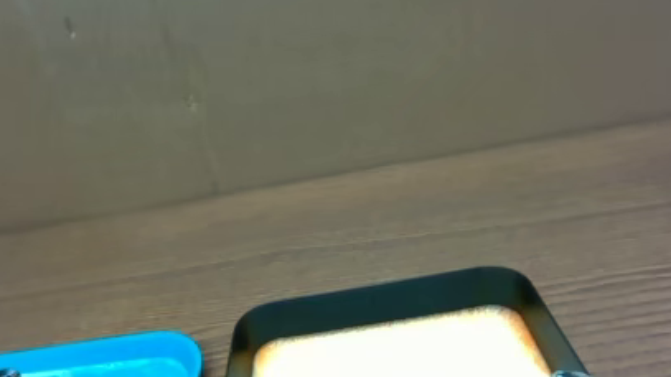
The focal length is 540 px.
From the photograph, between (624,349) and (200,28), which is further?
(200,28)

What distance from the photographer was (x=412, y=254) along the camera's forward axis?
0.461 m

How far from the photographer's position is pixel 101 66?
57.9 cm

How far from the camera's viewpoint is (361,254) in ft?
1.559

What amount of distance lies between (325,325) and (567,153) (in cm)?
35.1

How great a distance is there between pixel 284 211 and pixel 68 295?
235 millimetres

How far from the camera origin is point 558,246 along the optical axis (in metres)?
0.435

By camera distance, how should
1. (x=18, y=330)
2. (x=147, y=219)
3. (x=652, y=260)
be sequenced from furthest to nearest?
(x=147, y=219)
(x=18, y=330)
(x=652, y=260)

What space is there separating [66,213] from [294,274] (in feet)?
1.231

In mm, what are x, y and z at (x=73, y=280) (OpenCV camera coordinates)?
(-271, 95, 526)

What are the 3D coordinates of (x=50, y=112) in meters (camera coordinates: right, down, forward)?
(-0.337, -0.090, 0.602)

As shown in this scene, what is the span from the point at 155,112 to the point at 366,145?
0.812 ft

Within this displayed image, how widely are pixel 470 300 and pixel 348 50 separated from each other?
31.9 centimetres

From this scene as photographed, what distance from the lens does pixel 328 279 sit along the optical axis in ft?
1.473

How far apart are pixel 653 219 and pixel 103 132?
1.838ft

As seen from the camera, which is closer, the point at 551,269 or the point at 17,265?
the point at 551,269

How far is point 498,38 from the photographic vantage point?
0.577m

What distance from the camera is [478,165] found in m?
0.591

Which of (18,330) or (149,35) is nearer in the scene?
(18,330)

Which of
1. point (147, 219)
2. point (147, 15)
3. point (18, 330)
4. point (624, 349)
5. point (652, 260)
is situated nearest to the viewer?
point (624, 349)

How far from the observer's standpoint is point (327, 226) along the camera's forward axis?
53.4 centimetres

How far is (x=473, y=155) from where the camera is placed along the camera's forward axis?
620mm

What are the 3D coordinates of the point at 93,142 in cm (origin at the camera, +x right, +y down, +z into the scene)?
(-29.2, -5.6, 62.0)
